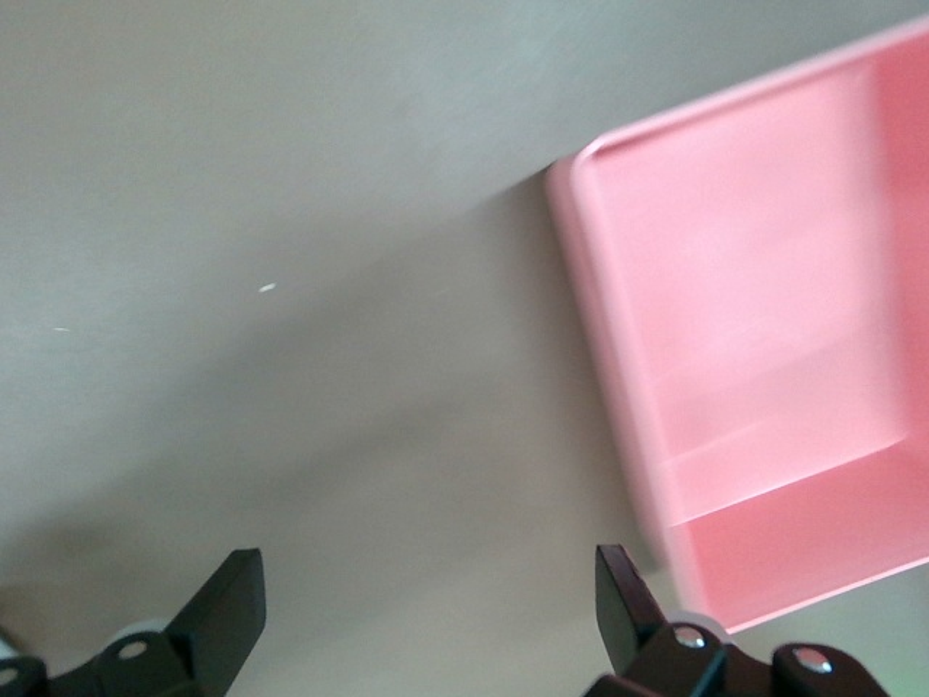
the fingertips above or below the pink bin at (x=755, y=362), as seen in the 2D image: below
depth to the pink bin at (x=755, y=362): 0.418 metres
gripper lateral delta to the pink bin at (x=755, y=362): right by 0.228 metres
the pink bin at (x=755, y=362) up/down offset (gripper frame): up by 0.021 metres
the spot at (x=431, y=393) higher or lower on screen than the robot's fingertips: higher
